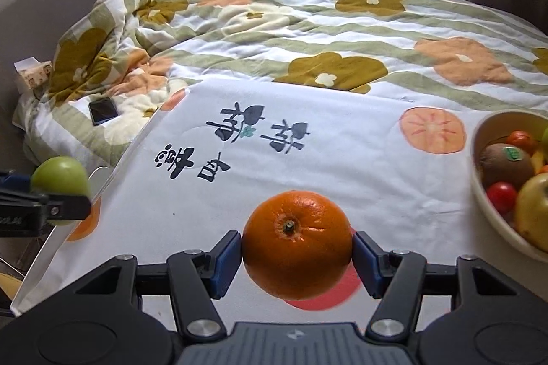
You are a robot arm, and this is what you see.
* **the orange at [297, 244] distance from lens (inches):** 4.7
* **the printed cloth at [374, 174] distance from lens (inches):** 11.7
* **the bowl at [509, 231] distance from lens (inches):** 7.9
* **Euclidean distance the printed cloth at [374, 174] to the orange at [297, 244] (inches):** 7.7
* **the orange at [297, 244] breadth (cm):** 4.6
